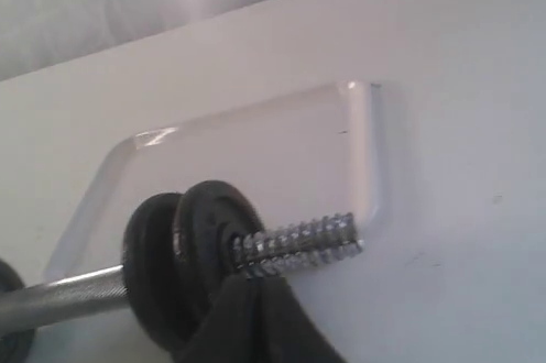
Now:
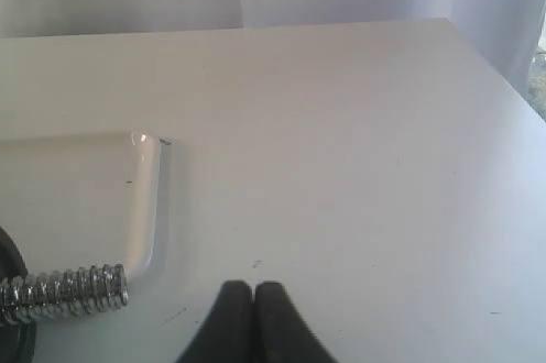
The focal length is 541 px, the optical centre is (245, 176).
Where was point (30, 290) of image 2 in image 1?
[271, 244]
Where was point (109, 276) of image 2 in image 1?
[342, 225]
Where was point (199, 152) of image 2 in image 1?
[412, 90]
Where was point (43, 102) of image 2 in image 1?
[251, 71]
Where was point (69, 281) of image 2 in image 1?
[305, 232]
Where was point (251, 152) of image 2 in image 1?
[472, 79]
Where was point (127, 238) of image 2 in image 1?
[349, 188]
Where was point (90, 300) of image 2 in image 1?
[327, 249]
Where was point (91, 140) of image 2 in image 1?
[300, 98]
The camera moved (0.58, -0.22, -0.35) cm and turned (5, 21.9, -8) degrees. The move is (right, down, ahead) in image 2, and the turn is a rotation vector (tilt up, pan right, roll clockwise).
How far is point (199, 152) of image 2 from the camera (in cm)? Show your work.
Same point in image 1: (412, 90)
Lens distortion: small
Without the rotation = (412, 90) rotated by (-5, -21.9, 8) degrees = (207, 150)
Disparity in x = 207 - 199 = 8 px, too small to triangulate
Estimated depth ≈ 51.0 cm
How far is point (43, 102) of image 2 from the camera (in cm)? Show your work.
Same point in image 1: (251, 71)
Lens distortion: small
Without the rotation = (251, 71) rotated by (-5, -21.9, 8) degrees = (49, 101)
Disparity in x = 49 - 43 = 6 px, too small to triangulate
Estimated depth ≈ 59.3 cm
